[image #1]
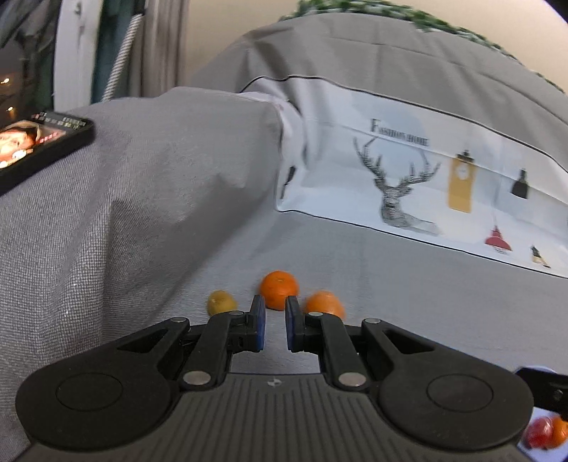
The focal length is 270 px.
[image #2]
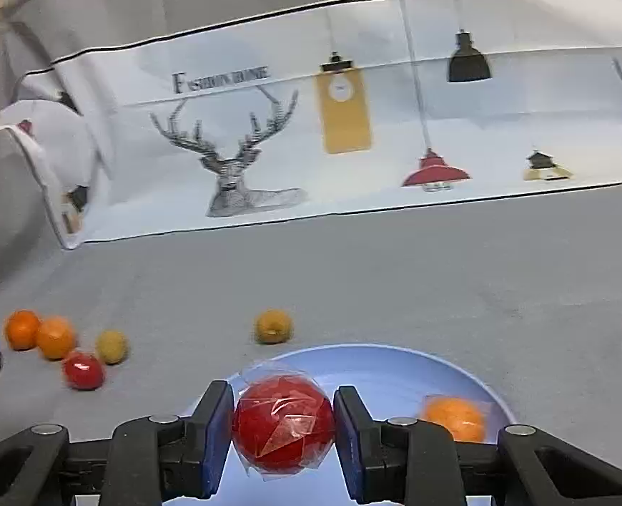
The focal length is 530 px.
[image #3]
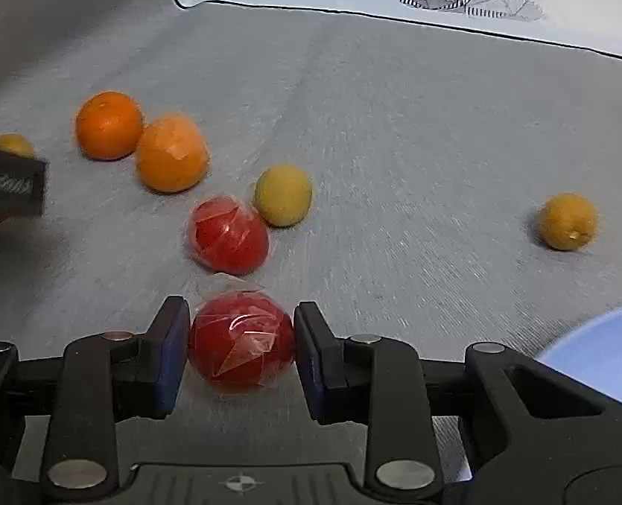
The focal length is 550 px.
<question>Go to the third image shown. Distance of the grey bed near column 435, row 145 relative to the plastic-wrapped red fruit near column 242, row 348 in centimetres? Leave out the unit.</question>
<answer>19.6</answer>
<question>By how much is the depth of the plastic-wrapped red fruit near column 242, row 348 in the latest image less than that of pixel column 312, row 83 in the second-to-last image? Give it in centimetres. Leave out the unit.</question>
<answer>54.1</answer>
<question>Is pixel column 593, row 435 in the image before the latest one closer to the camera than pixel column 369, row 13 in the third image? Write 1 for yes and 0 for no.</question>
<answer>1</answer>
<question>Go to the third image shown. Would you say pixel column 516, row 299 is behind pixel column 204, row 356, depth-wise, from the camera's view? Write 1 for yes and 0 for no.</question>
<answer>1</answer>
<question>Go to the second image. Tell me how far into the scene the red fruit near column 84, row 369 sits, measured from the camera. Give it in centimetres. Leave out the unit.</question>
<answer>37.5</answer>
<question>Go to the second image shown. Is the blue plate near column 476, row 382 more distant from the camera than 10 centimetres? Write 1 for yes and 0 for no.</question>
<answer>1</answer>
